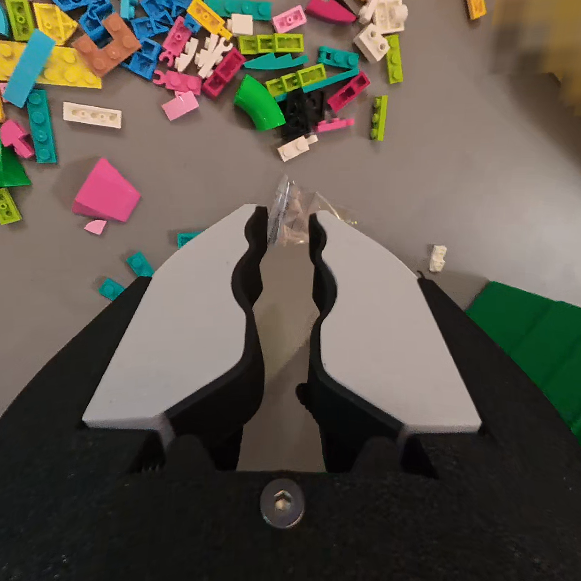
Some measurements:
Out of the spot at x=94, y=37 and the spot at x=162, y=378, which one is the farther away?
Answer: The spot at x=94, y=37.
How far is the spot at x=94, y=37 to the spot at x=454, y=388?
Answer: ~190 mm.
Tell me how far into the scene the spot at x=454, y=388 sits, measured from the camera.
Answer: ~72 mm.
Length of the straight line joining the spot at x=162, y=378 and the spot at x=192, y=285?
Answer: ~26 mm.
